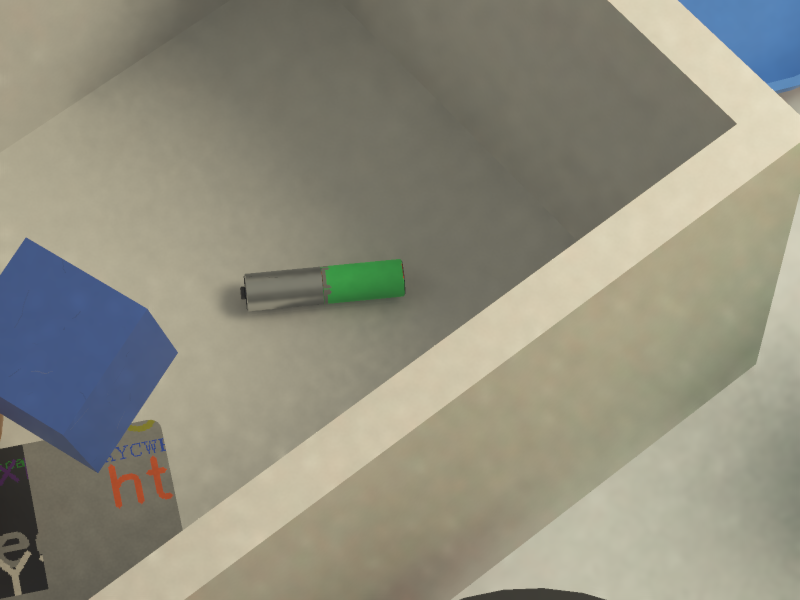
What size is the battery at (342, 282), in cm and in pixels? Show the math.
True span ≈ 4.5 cm
Edge pixels: (241, 293), (404, 277)
Span in the image = sqrt((404 - 241)^2 + (293 - 277)^2) = 164 px
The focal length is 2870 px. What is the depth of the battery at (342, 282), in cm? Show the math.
Distance = focal length * true span / span in the image = 2870 * 4.5 / 164 = 78.8 cm
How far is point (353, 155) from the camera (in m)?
0.822
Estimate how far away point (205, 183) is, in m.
0.817
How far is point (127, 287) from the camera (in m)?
0.800
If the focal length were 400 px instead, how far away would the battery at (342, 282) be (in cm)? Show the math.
Distance = focal length * true span / span in the image = 400 * 4.5 / 164 = 11.0 cm
